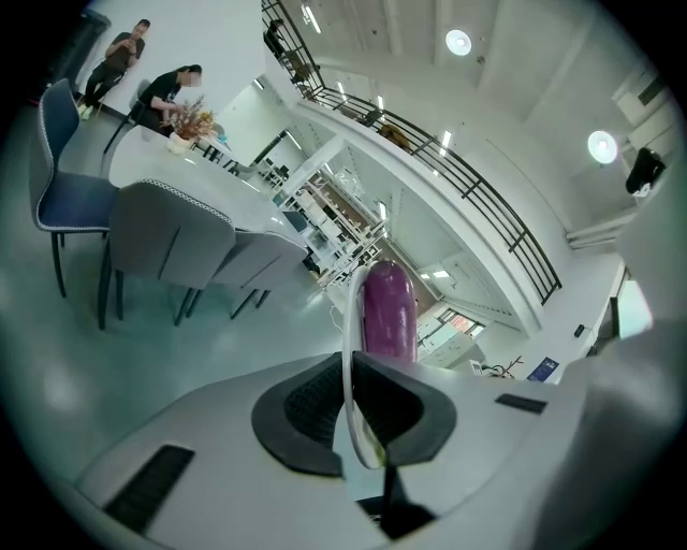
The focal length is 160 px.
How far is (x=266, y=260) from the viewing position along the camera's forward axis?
0.697m

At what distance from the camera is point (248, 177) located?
174.1cm

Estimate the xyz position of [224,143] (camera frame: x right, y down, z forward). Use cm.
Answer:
(-133.4, -143.5, 125.2)

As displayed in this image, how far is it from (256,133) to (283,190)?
3699 millimetres

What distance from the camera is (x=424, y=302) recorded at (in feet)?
18.637

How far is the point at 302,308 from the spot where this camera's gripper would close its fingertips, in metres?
2.010

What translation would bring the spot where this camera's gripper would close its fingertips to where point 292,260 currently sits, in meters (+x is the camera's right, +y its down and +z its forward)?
(-0.276, -0.118, 0.683)

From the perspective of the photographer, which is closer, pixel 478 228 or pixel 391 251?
pixel 478 228

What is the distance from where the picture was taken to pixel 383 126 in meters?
2.968

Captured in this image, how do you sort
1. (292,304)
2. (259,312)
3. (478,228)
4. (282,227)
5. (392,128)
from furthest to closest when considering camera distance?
(392,128), (478,228), (292,304), (259,312), (282,227)

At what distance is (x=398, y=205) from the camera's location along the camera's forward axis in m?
4.028

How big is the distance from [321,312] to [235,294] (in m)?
1.316

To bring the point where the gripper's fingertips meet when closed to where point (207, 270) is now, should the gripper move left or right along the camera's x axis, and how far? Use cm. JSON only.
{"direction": "left", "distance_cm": 52.7}

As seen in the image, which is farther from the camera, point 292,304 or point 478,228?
point 478,228

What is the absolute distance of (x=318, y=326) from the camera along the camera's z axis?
1991 mm

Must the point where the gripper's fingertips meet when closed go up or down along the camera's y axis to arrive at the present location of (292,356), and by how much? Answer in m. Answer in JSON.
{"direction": "down", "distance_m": 0.669}

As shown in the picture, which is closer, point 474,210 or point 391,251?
point 474,210

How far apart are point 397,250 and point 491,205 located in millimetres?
3868

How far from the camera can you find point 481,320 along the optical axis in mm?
3641

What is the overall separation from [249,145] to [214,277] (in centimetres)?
649.0

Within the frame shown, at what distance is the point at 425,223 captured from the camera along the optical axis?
3690 mm

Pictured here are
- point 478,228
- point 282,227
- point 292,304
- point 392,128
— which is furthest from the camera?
point 392,128

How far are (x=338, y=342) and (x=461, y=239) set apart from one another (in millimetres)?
2488

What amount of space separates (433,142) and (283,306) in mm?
4067

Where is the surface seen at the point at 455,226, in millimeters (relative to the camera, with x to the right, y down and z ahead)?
(1784, -767, 2296)

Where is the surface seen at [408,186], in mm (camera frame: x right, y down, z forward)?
(1092, -1519, 2538)

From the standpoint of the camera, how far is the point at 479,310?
12.635 feet
